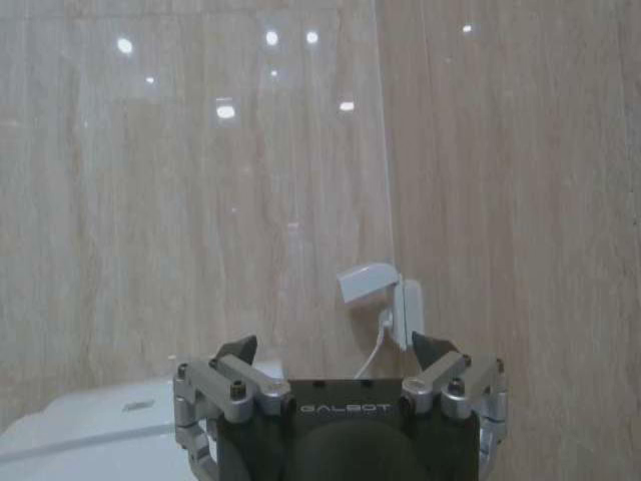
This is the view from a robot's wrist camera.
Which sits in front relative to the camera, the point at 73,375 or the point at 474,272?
point at 474,272
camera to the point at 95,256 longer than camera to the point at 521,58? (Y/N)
Y
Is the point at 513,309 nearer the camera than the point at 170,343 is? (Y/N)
Y
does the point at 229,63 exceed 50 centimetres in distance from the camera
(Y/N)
Y
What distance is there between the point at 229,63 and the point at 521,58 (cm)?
65.2
